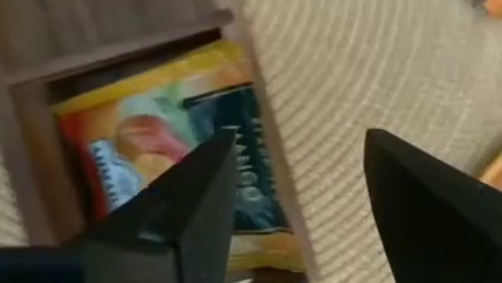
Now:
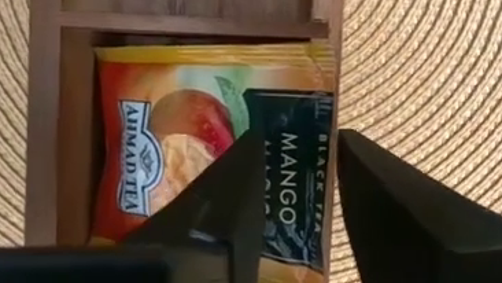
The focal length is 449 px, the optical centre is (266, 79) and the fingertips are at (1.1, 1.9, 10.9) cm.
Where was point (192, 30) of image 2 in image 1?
[124, 51]
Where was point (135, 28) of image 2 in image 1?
[74, 65]
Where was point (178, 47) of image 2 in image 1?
[118, 82]
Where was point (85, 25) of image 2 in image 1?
[31, 77]
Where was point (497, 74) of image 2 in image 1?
[384, 64]
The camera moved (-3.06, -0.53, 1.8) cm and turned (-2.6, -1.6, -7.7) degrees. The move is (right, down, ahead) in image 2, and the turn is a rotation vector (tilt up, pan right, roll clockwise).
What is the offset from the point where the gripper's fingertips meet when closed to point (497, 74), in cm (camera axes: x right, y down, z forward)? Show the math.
In image 1: (384, 64)
Lens distortion: small
Corrected for the turn = (384, 64) rotated by (2.6, 1.6, 7.7) degrees = (400, 60)
Disparity in x = 400 − 497 = -97 px
Pixels from centre = 400 − 266 = 134 px
Depth = (focal length × move right − pixels from centre × move ahead) ÷ disparity = (449 × (-3.06) − 134 × 1.8) ÷ (-97) = (-1373.94 − 241.2) ÷ (-97) = -1615.14 ÷ (-97) = 16.7 cm
Right of the camera = (x − centre x) × depth ÷ focal length = (497 − 266) × 16.7 ÷ 449 = 8.6 cm
Down from the camera = (y − centre y) × depth ÷ focal length = (74 − 79) × 16.7 ÷ 449 = -0.2 cm
From the fingertips = (right, down, depth) − fingertips = (8.6, -0.2, 16.7) − (1.1, 1.9, 10.9) = (7.5, -2.1, 5.8) cm
Between the fingers? no
